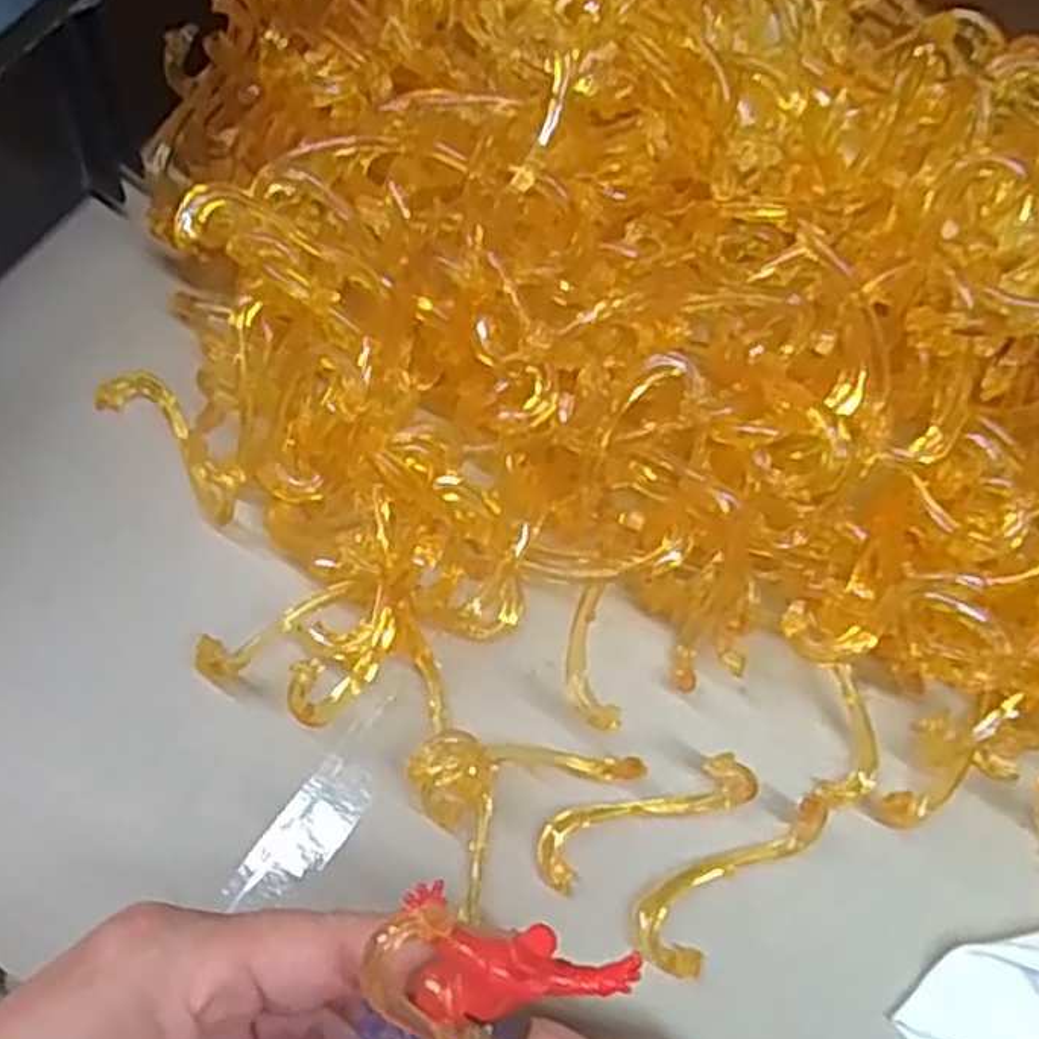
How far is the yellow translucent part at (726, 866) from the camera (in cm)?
26.2
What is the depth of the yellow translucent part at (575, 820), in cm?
26.4
